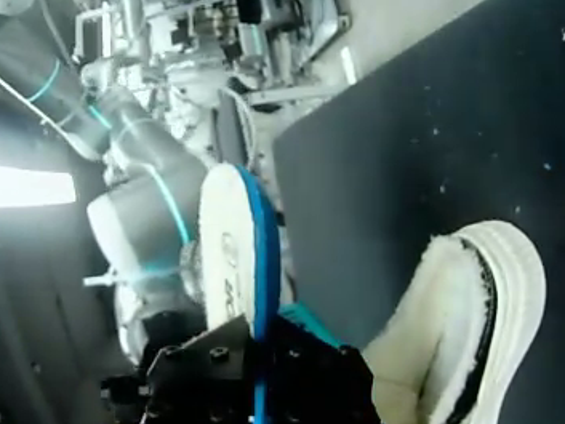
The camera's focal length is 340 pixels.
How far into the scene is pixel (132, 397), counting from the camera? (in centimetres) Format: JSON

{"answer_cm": 20.3}

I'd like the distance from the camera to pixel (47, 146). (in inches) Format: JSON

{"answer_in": 130.9}

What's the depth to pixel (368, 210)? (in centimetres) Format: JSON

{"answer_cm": 36.4}

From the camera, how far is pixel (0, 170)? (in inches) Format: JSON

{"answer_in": 66.9}

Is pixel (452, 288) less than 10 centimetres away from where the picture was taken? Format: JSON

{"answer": false}

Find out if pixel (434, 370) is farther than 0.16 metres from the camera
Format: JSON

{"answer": true}

